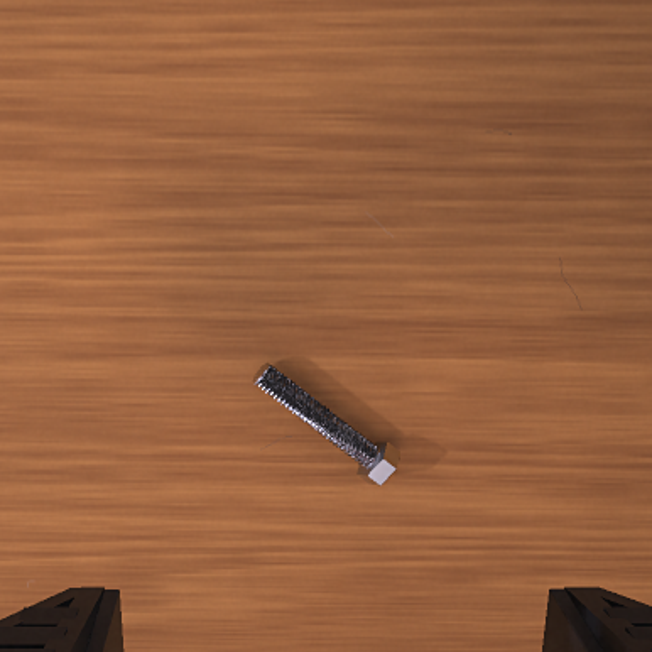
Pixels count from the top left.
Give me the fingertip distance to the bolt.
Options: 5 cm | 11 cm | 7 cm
7 cm
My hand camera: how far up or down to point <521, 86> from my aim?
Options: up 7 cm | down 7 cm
up 7 cm
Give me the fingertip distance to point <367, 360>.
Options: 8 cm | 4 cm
8 cm
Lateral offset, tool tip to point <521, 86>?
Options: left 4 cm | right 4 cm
right 4 cm
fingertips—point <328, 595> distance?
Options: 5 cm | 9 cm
9 cm
